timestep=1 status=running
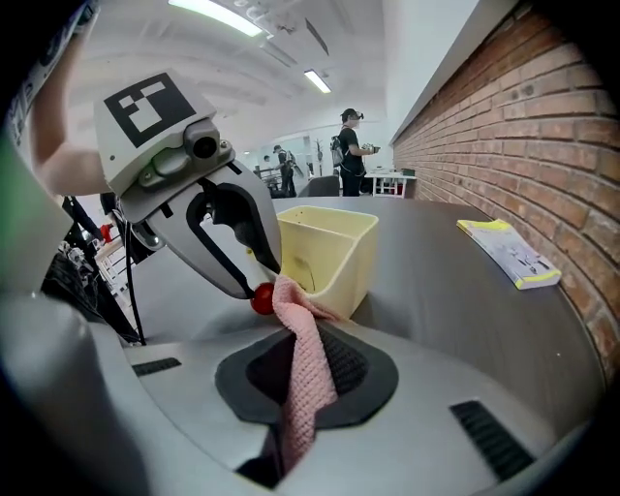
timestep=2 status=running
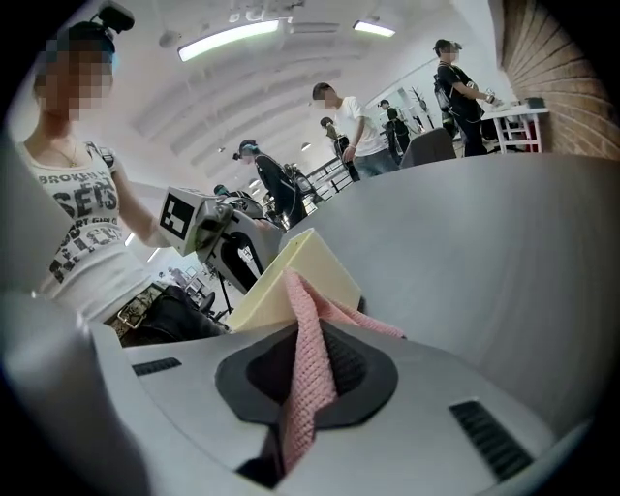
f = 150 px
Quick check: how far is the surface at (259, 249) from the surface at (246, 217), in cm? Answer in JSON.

{"result_cm": 4.7}

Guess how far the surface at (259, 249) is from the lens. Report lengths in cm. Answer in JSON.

{"result_cm": 18.7}

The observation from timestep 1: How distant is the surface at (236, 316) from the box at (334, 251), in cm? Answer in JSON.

{"result_cm": 16.2}

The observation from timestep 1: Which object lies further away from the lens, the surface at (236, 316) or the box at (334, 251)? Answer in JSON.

{"result": "surface at (236, 316)"}

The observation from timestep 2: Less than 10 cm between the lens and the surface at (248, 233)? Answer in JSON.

{"result": false}

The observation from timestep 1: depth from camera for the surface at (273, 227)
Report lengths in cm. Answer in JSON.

{"result_cm": 12.8}

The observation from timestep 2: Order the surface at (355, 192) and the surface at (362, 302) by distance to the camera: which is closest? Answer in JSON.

{"result": "surface at (362, 302)"}

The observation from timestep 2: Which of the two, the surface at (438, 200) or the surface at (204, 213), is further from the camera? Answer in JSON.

{"result": "surface at (438, 200)"}

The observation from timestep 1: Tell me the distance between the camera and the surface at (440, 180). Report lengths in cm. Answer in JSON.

{"result_cm": 80.7}

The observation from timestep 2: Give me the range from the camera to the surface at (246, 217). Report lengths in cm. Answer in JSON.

{"result_cm": 18.6}

